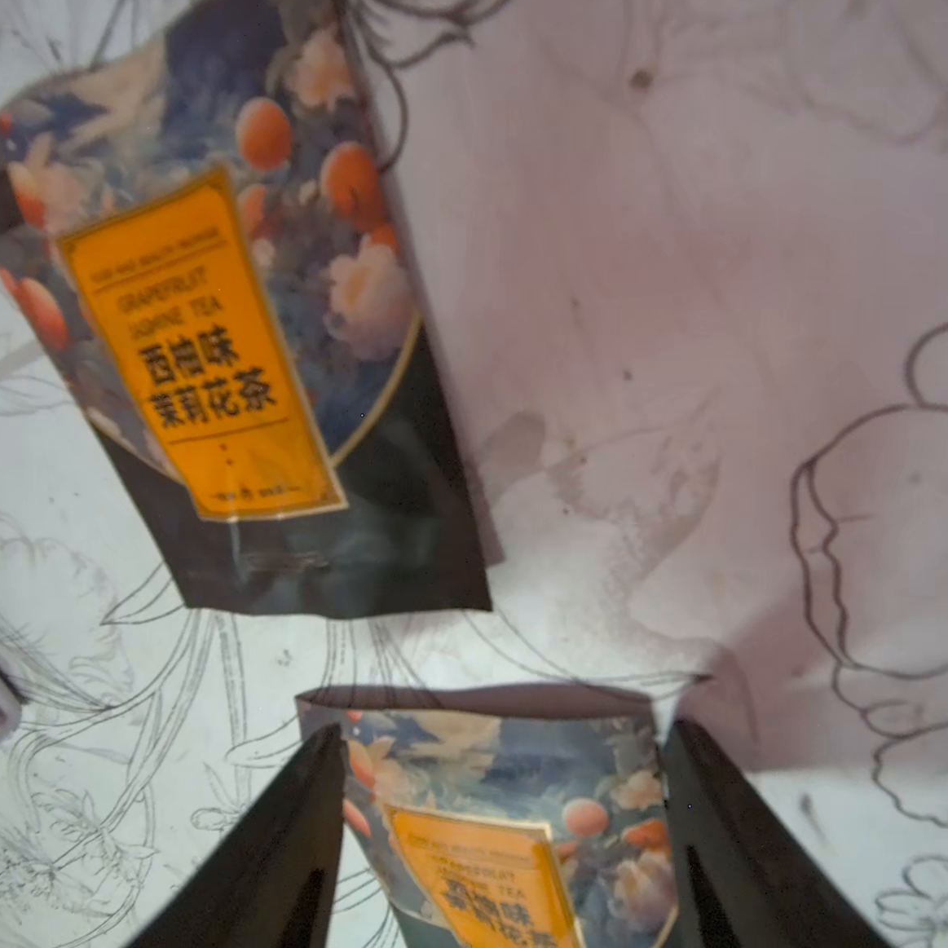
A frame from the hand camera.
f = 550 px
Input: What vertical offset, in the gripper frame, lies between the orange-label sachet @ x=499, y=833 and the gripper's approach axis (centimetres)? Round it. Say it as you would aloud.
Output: Three centimetres down.
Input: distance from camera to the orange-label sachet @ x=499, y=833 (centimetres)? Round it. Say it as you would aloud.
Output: Eleven centimetres.
